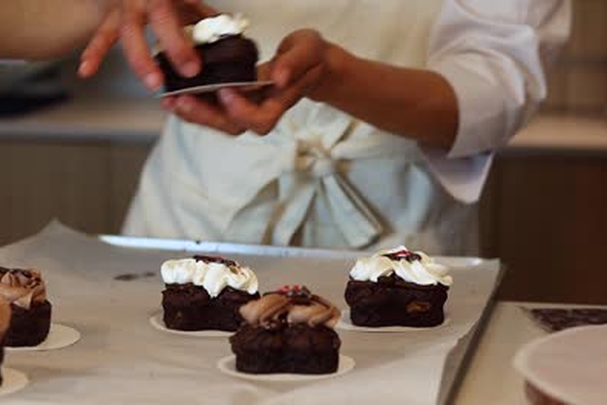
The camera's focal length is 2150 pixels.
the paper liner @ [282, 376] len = 0.09 meters
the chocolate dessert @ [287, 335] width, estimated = 0.07 meters
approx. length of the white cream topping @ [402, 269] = 0.07 meters
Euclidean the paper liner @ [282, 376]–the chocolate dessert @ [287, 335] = 0.03 meters
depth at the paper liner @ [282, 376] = 1.40 meters
